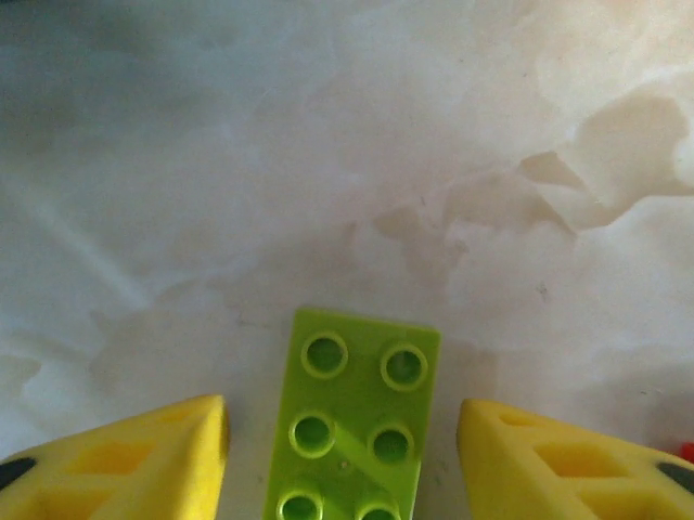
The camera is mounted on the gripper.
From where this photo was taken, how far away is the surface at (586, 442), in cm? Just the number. 7.1
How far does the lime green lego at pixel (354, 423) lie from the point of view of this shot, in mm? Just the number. 87
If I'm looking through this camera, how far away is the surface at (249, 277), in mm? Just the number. 99
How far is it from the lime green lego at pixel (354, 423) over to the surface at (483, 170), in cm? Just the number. 6.3
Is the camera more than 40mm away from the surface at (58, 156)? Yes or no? Yes
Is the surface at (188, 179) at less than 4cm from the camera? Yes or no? No
